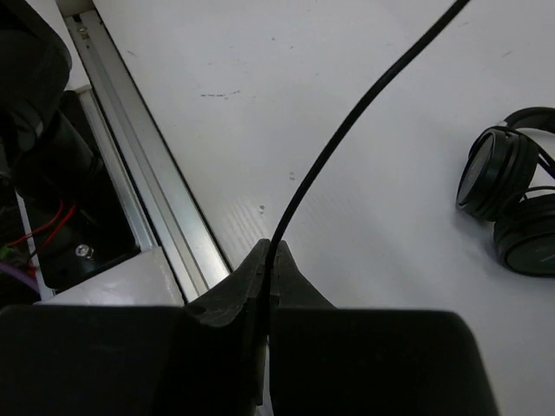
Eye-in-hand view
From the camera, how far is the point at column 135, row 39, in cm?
39.1 cm

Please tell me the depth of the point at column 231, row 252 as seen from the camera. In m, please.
0.270 m

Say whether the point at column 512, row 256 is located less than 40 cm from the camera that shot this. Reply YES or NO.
YES

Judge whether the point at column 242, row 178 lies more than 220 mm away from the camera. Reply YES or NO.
YES

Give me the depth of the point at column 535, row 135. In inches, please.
12.8 in

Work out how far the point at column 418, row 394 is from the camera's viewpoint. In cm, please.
2.9 cm

